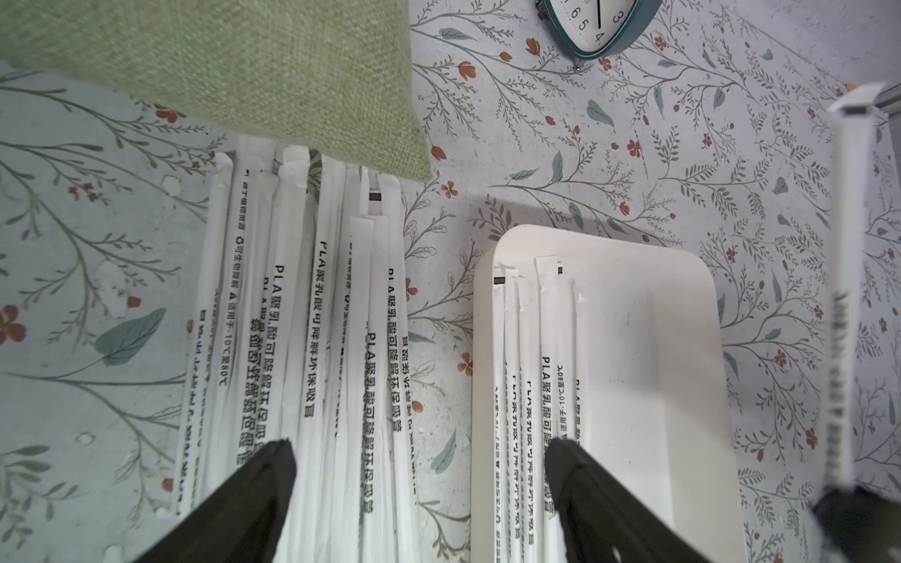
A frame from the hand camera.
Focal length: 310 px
**Question:** Q: lateral offset of the box near (647, 341) from the end effector's fingertips. Give it in cm.
**Answer:** Right 17.3 cm.

**Question:** What's the forward offset of the box near (647, 341) from the fingertips along the tool axis? Give it in cm.
**Answer:** 13.8 cm.

